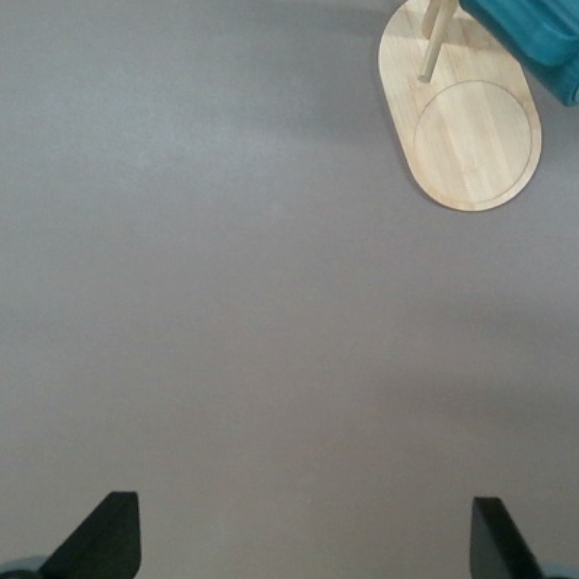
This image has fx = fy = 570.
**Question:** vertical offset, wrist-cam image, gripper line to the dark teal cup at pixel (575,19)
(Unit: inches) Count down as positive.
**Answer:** -8.1

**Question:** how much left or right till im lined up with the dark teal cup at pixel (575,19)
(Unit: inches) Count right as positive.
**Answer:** 5.2

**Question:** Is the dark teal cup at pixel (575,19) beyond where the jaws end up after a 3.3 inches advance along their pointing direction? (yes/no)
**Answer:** Yes

